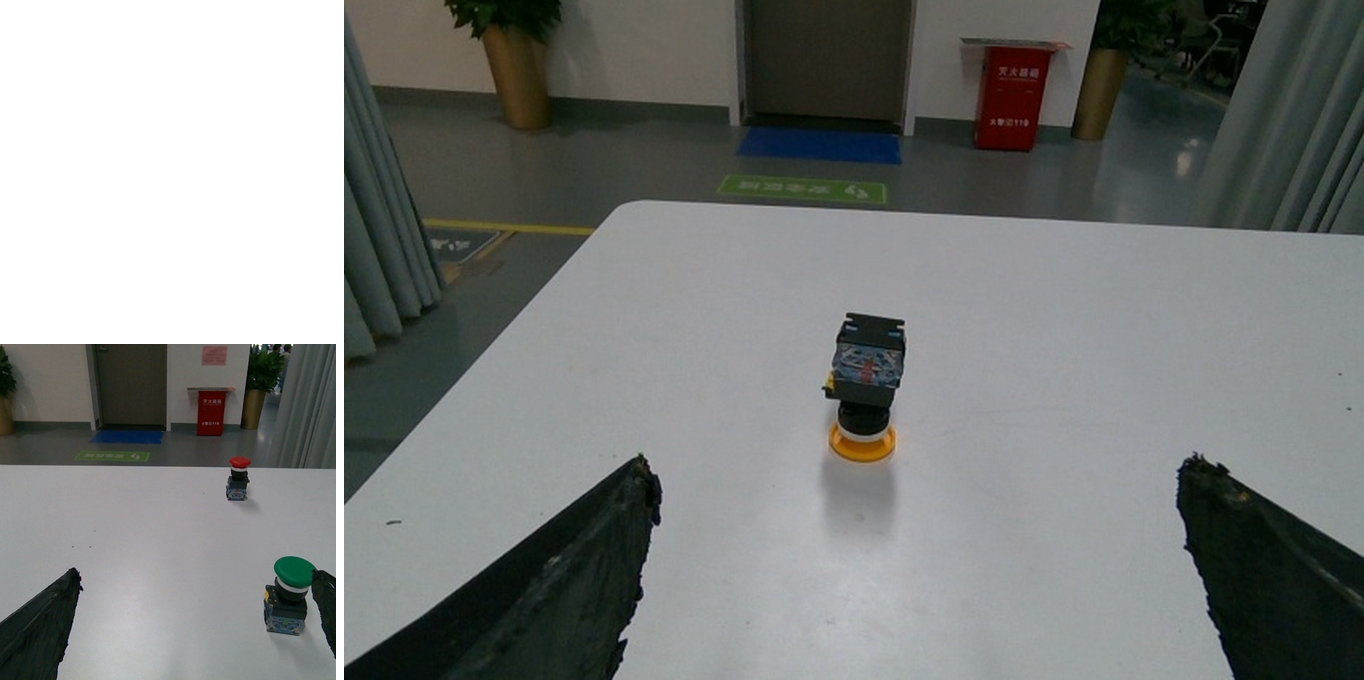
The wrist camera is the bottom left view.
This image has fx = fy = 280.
the green-capped push-button at <292, 595> left-right offset from the gripper axis: right by 0.099 m
the red-capped push-button at <238, 479> left or right of hand: right
forward gap from fingertips along the gripper's axis to the green-capped push-button at <292, 595>: 0.097 m
